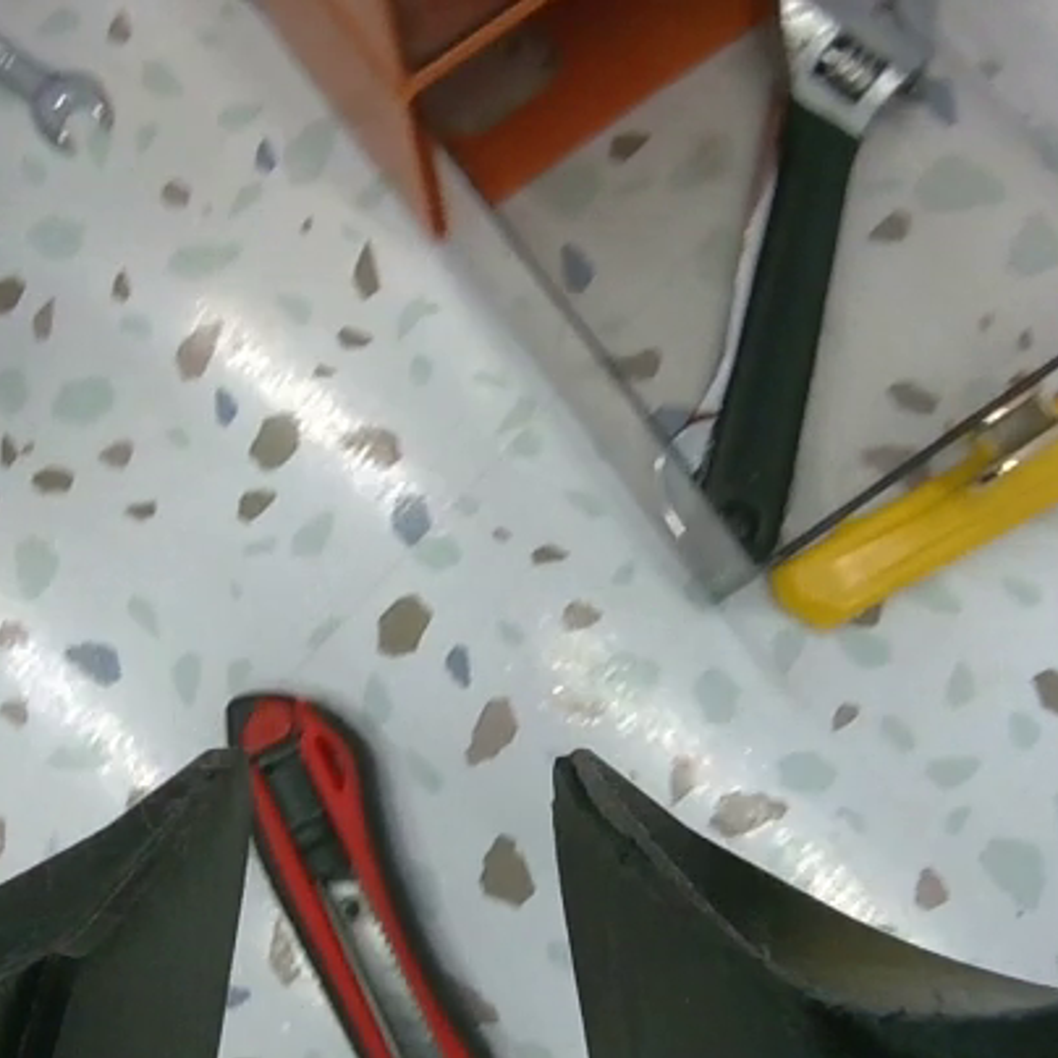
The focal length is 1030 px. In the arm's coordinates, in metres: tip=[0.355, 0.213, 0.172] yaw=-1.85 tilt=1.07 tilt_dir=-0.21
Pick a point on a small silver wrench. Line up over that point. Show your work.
Small silver wrench: pixel (61, 92)
Spot straight below the gripper: (471, 802)
Offset right in the picture ≈ -0.135 m
Offset up in the picture ≈ 0.237 m
Picture right, in the arm's axes = (cos(yaw), sin(yaw)) = (cos(-1.85), sin(-1.85)) = (-0.276, -0.961)
Picture up, in the arm's axes = (-sin(yaw), cos(yaw)) = (0.961, -0.276)
Move = offset right * picture right + offset up * picture up = -0.135 * (-0.276, -0.961) + 0.237 * (0.961, -0.276) = (0.265, 0.064) m
Goal = tip + move = (0.355, 0.213) + (0.265, 0.064) = (0.620, 0.277) m
Length of the move = sqrt(0.265^2 + 0.064^2) = 0.273 m
Already lined up (within 0.02 m)? 0.273 >= 0.02, so no
